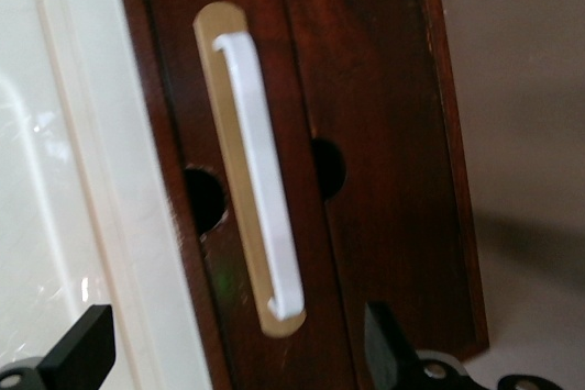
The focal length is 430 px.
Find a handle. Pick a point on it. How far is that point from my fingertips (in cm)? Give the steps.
Where the fingertips would meet: pixel (236, 288), depth: about 16.3 cm
Handle: pixel (263, 191), depth: about 22.7 cm
Forward = object depth - fingertip depth = 22.7 - 16.3 = 6.4 cm
Right of the fingertips: about 1.0 cm
Down from the fingertips: about -3.1 cm
Straight-line distance = sqrt(forward^2 + right^2 + down^2) = sqrt(6.4^2 + 1.0^2 + (-3.1)^2) = 7.2 cm
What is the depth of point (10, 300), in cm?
23.0
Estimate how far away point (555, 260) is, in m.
0.240
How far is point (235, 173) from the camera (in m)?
0.248
